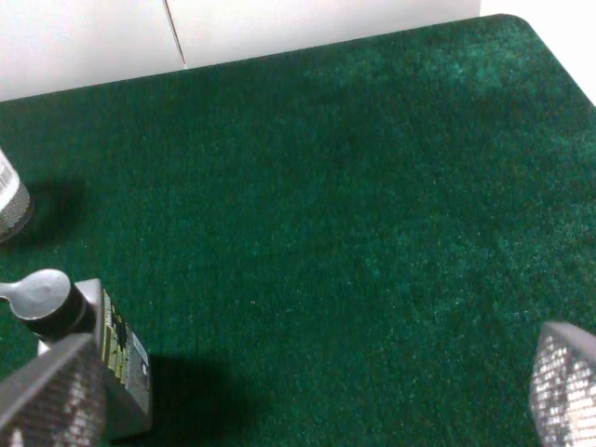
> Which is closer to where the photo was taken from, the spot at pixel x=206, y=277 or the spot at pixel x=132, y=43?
spot at pixel x=206, y=277
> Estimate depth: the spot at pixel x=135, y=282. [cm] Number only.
46.7
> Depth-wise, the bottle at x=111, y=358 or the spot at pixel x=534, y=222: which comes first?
bottle at x=111, y=358
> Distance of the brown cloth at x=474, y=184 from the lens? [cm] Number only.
No brown cloth in view
